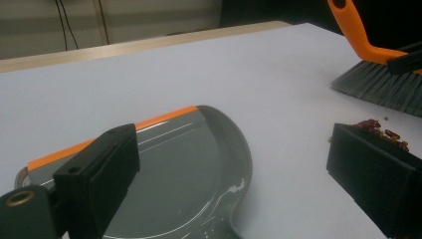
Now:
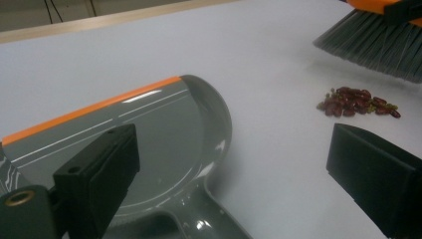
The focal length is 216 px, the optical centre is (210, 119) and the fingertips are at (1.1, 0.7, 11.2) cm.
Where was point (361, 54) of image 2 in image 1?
[373, 94]
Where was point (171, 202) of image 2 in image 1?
[194, 236]
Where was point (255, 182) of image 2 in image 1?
[275, 217]
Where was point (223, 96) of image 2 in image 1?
[238, 126]
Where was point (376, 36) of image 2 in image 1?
[384, 81]
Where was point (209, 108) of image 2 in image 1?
[226, 139]
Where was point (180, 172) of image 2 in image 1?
[199, 204]
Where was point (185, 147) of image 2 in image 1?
[203, 178]
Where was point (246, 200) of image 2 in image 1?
[267, 235]
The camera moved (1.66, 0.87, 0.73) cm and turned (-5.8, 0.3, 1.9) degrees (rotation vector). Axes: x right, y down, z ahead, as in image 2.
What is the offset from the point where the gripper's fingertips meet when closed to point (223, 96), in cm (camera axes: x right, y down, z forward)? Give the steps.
Match in image 1: (238, 126)
Lens distortion: small
With the camera's turn undone = (238, 126) rotated by (5.8, -0.3, -1.9) degrees = (237, 103)
Disparity in x = 237 - 223 = 14 px
Pixels from centre = 237 - 210 = 27 px
Depth = (focal length · move right - pixels from centre · move ahead) / disparity = (216 · 1.66 - 27 · 0.73) / 14 = (358.56 - 19.71) / 14 = 338.85 / 14 = 24.2 cm
Right of the camera = (x - centre x) · depth / focal length = (223 - 210) · 24.2 / 216 = 1.5 cm
Down from the camera = (y - centre y) · depth / focal length = (96 - 119) · 24.2 / 216 = -2.6 cm
From the fingertips = (right, down, depth) - fingertips = (1.5, -2.6, 24.2) - (1.1, 0.7, 11.2) = (0.4, -3.3, 13.0) cm
Between the fingers? no
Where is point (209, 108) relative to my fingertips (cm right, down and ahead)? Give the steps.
Match in image 1: (226, 139)
Lens distortion: small
With the camera's turn undone = (226, 139) rotated by (5.8, -0.3, -1.9) degrees = (225, 117)
Disparity in x = 225 - 209 = 16 px
Pixels from centre = 225 - 210 = 15 px
Depth = (focal length · move right - pixels from centre · move ahead) / disparity = (216 · 1.66 - 15 · 0.73) / 16 = (358.56 - 10.95) / 16 = 347.61 / 16 = 21.7 cm
Right of the camera = (x - centre x) · depth / focal length = (209 - 210) · 21.7 / 216 = -0.1 cm
Down from the camera = (y - centre y) · depth / focal length = (108 - 119) · 21.7 / 216 = -1.1 cm
From the fingertips = (right, down, depth) - fingertips = (-0.1, -1.1, 21.7) - (1.1, 0.7, 11.2) = (-1.2, -1.8, 10.5) cm
Between the fingers? no
